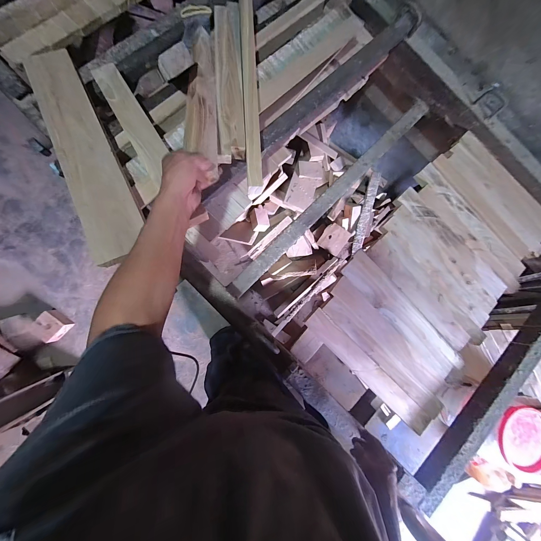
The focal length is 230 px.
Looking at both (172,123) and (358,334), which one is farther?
(358,334)

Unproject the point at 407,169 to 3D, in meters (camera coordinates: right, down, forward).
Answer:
(0.707, -0.525, 1.206)

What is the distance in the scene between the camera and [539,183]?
2.331 feet

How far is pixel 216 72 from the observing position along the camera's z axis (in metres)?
0.554

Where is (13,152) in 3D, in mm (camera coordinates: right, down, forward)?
(-1571, -722, 1424)

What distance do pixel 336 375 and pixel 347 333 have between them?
865 millimetres

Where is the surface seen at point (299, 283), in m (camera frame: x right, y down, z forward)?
(0.161, 0.074, 1.306)

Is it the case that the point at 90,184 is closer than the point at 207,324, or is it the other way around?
the point at 90,184

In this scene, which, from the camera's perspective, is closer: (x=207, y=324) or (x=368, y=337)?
(x=368, y=337)

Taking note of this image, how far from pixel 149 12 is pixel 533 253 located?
1.899 m

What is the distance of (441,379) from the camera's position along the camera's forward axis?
67.2 centimetres

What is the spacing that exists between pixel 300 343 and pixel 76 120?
75.6 centimetres

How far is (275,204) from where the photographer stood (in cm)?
129.8

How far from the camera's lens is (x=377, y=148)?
80.0 cm

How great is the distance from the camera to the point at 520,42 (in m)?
0.634

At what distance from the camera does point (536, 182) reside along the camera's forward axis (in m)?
0.708

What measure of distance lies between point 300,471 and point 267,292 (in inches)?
42.68

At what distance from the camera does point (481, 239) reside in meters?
0.744

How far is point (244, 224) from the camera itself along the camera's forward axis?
1.313 meters

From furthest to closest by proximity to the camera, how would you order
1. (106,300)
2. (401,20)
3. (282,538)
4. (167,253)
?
(401,20) → (167,253) → (106,300) → (282,538)

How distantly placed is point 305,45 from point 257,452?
3.024 feet

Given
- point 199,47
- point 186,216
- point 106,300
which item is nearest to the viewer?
point 106,300

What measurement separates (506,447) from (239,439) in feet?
4.741
